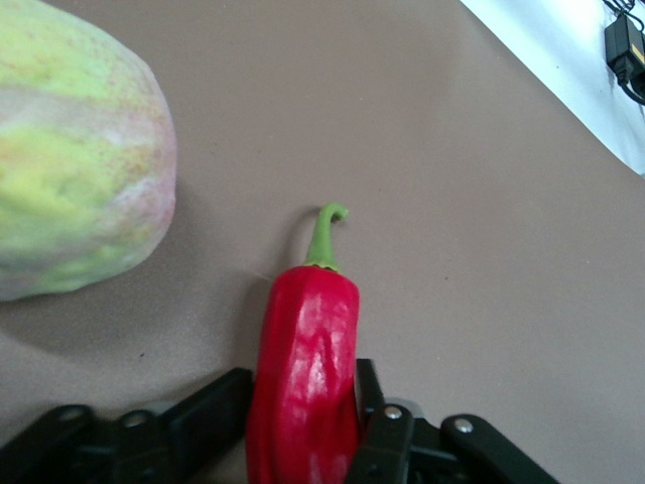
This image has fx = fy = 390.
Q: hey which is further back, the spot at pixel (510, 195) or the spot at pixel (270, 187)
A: spot at pixel (510, 195)
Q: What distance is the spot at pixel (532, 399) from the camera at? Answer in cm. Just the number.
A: 23.3
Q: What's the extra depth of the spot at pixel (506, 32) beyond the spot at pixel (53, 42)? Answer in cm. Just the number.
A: 31.3
